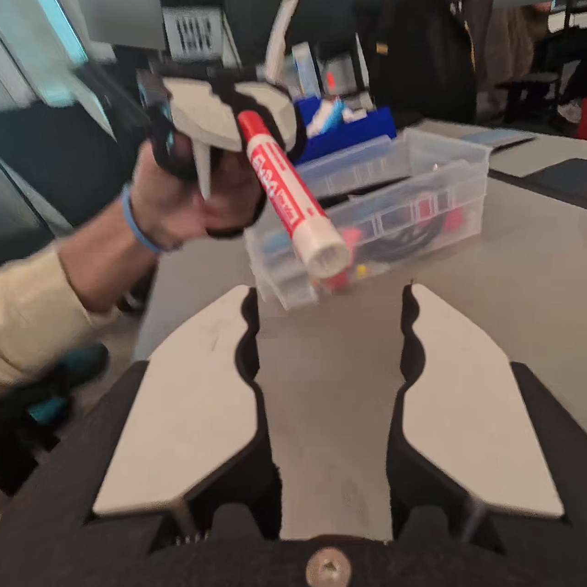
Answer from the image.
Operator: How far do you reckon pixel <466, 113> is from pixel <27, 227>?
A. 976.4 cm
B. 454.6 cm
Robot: B
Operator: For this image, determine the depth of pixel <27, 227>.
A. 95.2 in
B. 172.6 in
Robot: B
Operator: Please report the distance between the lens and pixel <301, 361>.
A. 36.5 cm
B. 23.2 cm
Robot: A
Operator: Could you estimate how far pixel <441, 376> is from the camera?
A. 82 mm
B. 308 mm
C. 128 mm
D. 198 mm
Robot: A
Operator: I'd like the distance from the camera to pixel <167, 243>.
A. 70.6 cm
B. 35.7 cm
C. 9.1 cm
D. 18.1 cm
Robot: B
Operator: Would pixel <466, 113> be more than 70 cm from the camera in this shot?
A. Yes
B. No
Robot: A
